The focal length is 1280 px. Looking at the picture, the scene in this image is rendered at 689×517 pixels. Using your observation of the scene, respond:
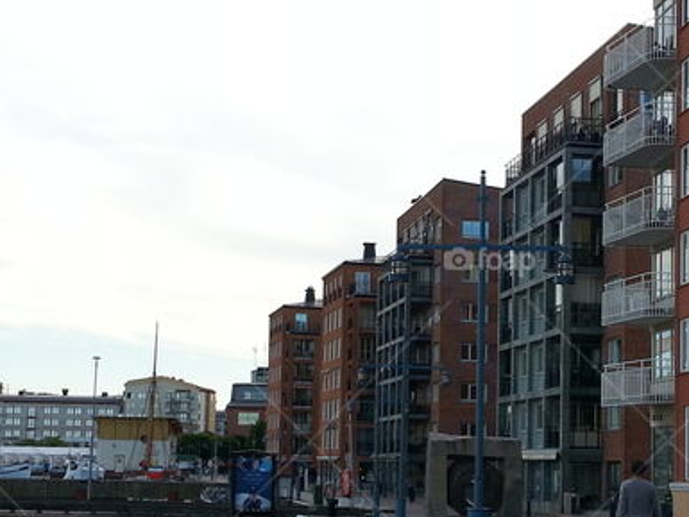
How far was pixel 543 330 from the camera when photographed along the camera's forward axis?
204 feet

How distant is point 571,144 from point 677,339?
24.7 metres

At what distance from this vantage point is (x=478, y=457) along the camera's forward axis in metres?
13.9

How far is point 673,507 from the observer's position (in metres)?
36.3

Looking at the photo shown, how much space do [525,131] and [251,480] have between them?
2833 cm

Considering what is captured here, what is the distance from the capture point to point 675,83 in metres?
41.8

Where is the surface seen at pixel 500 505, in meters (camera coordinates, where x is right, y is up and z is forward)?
(3.56, -5.65, 28.74)

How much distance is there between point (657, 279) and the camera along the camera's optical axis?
44.6 metres

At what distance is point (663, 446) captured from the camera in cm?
4680

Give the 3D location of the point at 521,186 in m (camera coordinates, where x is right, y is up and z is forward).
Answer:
(9.60, 3.85, 69.03)

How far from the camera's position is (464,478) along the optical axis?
1121 inches

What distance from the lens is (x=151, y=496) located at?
6672 cm

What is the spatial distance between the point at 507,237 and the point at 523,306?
8.15 meters

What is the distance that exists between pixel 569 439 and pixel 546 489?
3.42m

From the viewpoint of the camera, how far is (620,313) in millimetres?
46115

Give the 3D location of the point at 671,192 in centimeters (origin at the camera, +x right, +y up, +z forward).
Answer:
(1137, 231, 4390)
